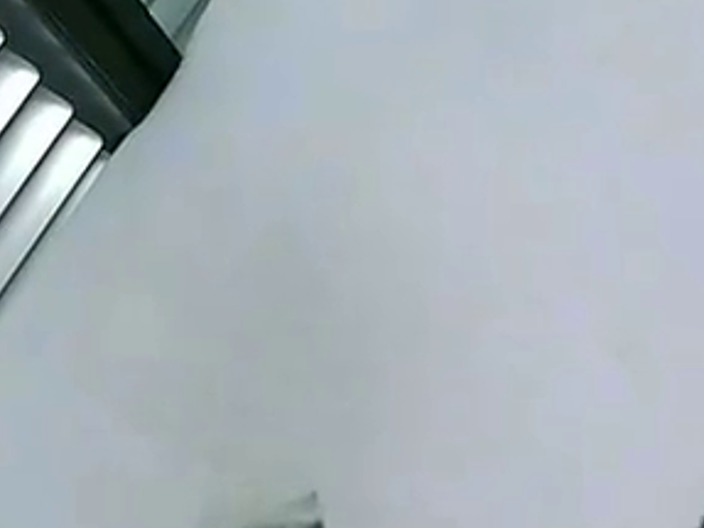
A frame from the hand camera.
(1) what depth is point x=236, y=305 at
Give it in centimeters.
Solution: About 39 centimeters.
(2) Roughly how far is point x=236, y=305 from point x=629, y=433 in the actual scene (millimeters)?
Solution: roughly 148 millimeters
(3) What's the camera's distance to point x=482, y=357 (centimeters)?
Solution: Maybe 35 centimeters.
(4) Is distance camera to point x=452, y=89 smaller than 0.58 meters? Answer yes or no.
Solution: Yes.
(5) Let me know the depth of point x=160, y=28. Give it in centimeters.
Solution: The camera is 49 centimeters from point x=160, y=28.
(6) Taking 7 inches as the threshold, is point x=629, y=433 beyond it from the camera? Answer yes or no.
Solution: Yes.
